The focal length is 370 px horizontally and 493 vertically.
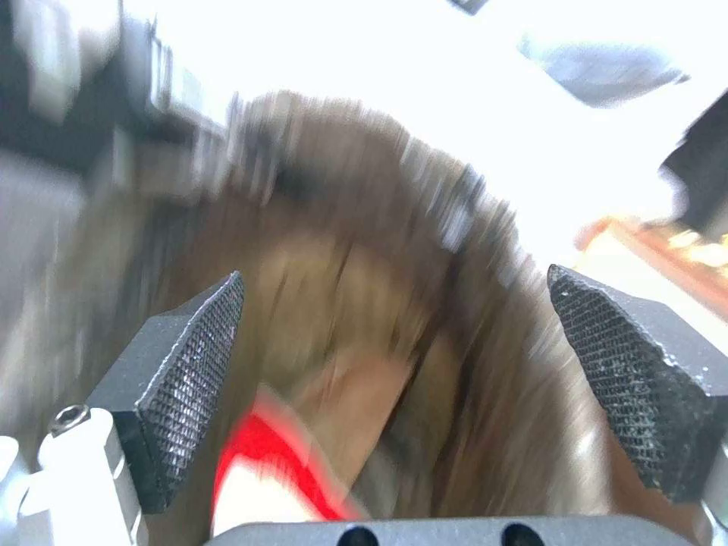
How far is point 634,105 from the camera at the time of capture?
602mm

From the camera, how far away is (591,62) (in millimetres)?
579

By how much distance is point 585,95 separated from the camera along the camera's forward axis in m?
0.599

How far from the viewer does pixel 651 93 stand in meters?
0.589

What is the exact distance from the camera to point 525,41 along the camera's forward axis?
584mm

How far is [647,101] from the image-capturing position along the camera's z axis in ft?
1.953

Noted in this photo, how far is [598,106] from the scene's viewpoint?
60.4 cm
